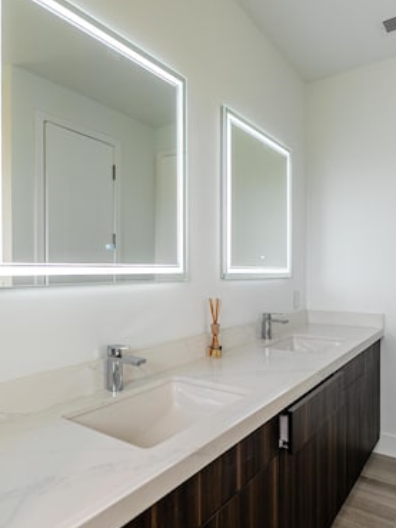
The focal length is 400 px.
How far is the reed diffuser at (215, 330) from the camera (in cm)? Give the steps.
Opposite edges: (215, 297), (215, 357)
Actual span ≈ 26.7 cm
Apparent span = 357 − 297 = 60 px
Distance from the camera = focal length × actual span / apparent span = 400 × 26.7 / 60 = 178.0 cm
